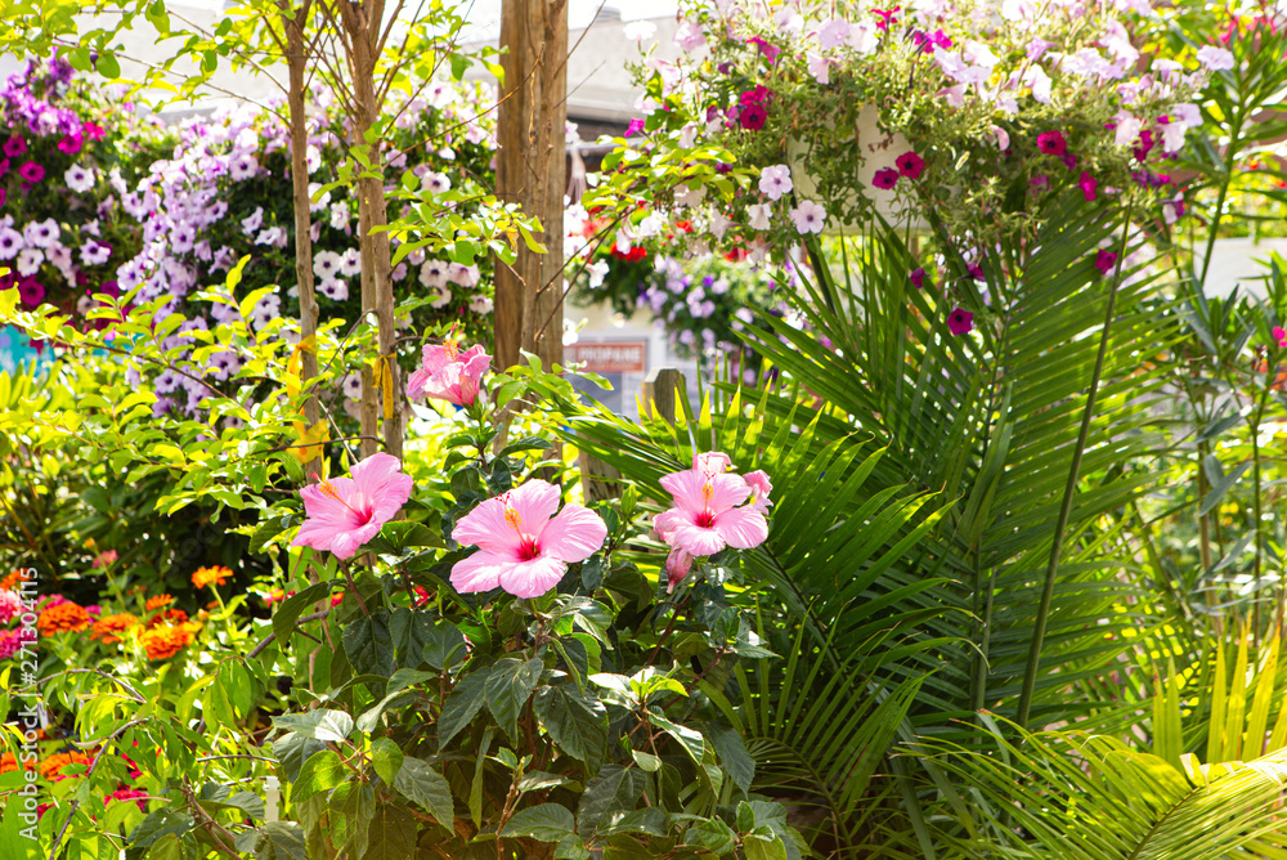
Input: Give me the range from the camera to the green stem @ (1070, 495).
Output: 154 centimetres
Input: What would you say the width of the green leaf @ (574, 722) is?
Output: 6 centimetres
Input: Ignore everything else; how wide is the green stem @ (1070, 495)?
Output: 1 centimetre
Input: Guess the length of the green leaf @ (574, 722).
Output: 9 centimetres
